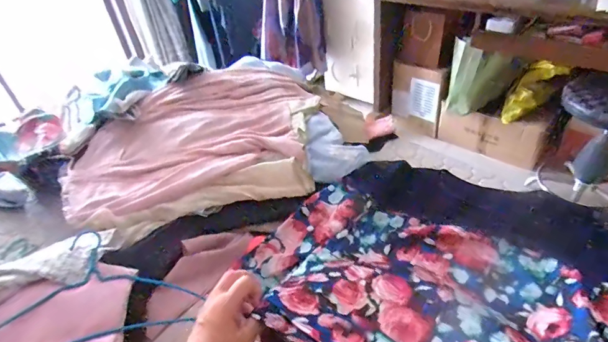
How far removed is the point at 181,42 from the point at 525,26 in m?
2.169

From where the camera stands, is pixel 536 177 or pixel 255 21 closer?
pixel 536 177

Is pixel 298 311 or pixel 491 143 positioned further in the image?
pixel 491 143

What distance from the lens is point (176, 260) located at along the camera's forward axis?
69.0cm

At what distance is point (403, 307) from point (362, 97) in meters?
1.800

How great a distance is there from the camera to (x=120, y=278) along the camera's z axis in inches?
23.74

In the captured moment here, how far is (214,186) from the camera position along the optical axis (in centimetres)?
73.8

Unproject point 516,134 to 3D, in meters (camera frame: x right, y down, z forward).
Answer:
(0.917, -0.160, 1.624)

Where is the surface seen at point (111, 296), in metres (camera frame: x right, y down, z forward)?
(-0.293, 0.191, 0.572)

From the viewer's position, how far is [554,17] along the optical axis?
1.252 metres

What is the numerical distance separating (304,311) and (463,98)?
1490 millimetres

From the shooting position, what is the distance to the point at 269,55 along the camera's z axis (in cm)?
220.9

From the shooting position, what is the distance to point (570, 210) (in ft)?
2.220

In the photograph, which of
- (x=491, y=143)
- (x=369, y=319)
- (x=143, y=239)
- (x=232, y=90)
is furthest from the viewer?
(x=491, y=143)

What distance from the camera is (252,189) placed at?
746 millimetres

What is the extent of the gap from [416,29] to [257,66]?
96.2cm

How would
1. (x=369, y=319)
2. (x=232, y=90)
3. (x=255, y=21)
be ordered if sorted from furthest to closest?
(x=255, y=21) > (x=232, y=90) > (x=369, y=319)

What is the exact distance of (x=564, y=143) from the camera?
1486 millimetres

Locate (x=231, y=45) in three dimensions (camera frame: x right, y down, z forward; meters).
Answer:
(-0.477, -0.825, 2.477)

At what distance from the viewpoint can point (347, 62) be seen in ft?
7.052

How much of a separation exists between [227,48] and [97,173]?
1886 millimetres

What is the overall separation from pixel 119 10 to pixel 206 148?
86.07 inches

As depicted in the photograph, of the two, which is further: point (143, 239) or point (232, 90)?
point (232, 90)
